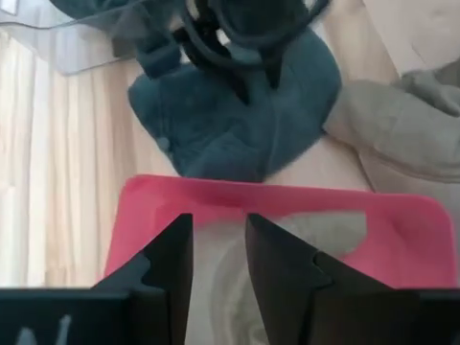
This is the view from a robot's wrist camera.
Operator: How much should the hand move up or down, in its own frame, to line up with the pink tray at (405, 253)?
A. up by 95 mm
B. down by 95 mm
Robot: B
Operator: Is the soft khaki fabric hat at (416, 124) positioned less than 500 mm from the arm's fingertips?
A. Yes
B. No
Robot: A
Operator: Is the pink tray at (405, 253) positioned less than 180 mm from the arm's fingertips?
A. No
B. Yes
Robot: A
